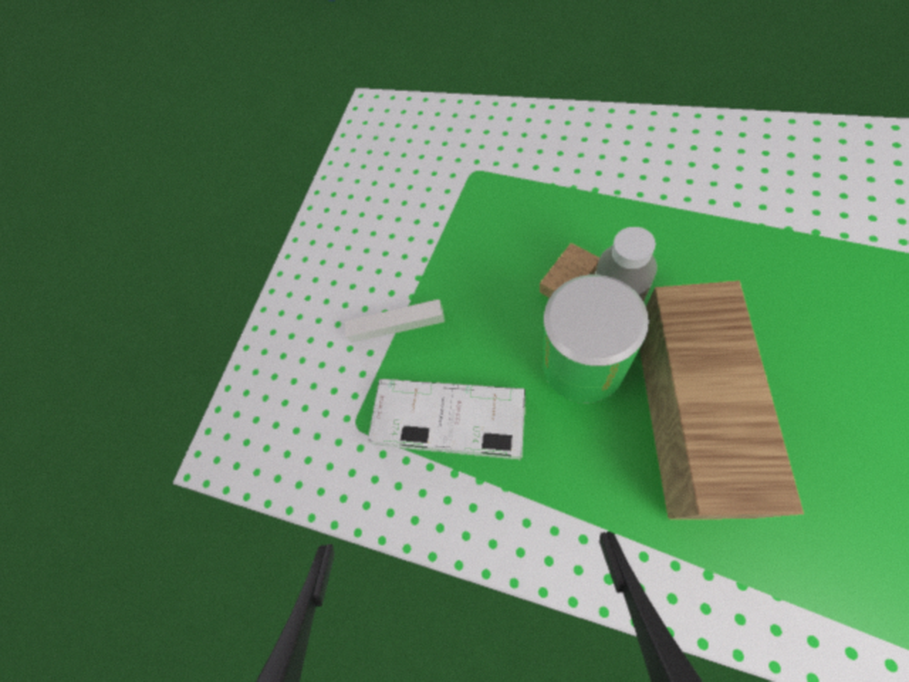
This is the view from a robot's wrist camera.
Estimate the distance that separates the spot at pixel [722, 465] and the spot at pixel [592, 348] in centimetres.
12 cm
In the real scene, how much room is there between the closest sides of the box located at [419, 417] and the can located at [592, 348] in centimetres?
2 cm
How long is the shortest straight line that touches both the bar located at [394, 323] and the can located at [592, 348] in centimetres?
11 cm
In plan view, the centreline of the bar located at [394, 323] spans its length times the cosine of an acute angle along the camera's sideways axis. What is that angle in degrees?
10 degrees
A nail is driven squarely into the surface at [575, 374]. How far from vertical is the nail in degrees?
90 degrees
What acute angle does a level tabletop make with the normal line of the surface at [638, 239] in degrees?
90 degrees
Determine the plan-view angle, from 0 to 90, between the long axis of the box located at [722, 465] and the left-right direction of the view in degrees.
90 degrees
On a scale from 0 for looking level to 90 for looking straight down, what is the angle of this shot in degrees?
65 degrees
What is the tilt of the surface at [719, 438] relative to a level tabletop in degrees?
0 degrees
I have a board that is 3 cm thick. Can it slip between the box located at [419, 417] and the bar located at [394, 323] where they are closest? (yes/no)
Yes
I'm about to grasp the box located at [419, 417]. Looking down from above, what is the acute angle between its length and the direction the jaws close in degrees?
9 degrees
